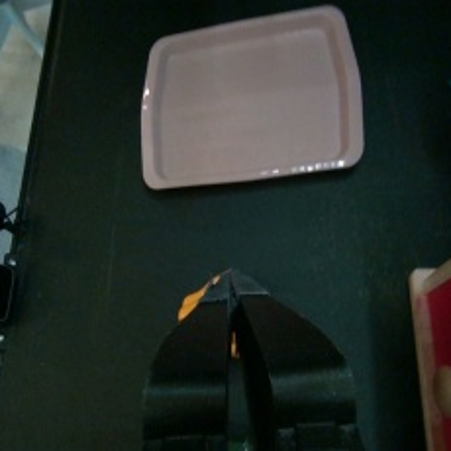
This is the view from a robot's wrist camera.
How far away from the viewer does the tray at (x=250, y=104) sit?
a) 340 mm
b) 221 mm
a
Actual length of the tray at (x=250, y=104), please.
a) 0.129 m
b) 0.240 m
b
